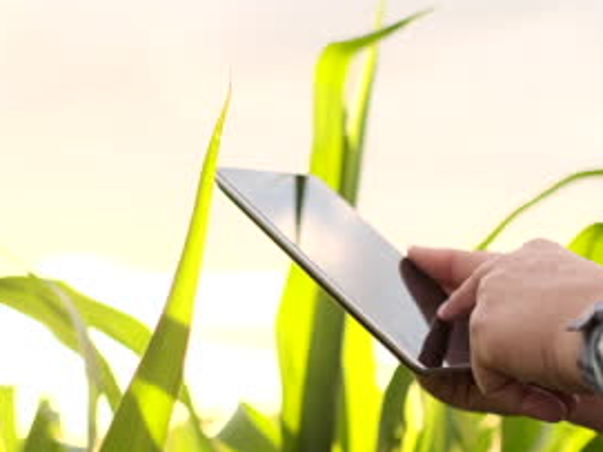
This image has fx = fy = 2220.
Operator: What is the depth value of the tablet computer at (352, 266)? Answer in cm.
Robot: ~156.9 cm
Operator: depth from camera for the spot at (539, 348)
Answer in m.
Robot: ~1.371 m
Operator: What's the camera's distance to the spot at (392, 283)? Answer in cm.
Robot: ~158.4 cm
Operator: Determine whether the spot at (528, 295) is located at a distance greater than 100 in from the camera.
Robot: No
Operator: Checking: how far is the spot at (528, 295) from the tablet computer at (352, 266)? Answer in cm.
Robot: ~19.8 cm
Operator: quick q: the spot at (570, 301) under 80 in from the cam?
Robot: Yes
